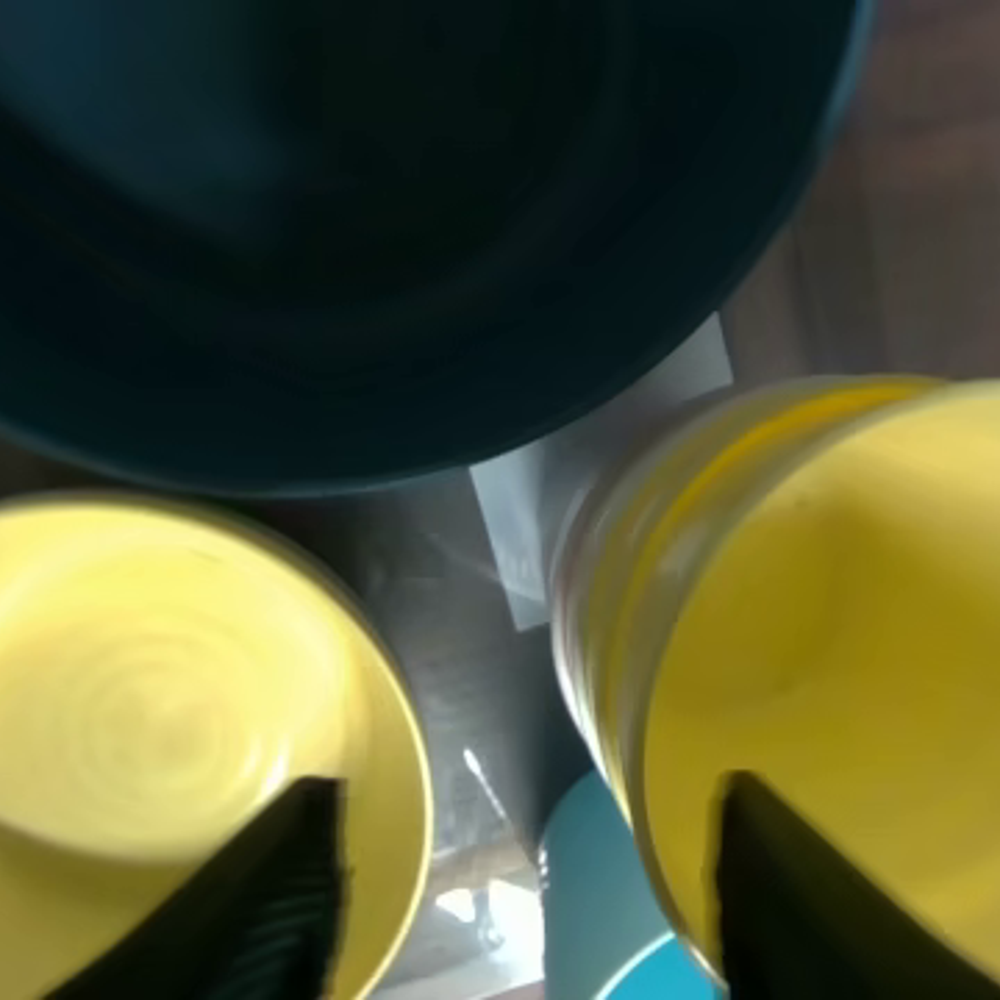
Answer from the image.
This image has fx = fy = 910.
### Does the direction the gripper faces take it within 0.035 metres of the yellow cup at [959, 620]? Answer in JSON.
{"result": false}

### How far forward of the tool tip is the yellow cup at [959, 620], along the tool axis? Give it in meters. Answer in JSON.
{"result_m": 0.052}

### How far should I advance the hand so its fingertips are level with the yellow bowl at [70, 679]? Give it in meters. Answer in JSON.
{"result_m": 0.092}

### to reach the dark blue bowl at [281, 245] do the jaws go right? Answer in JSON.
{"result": false}

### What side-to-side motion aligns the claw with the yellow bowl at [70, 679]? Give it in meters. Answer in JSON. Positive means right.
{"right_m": -0.097}

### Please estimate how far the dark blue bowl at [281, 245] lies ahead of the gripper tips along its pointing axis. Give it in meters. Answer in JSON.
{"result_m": 0.125}

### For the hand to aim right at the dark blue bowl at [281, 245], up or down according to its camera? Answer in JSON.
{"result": "up"}

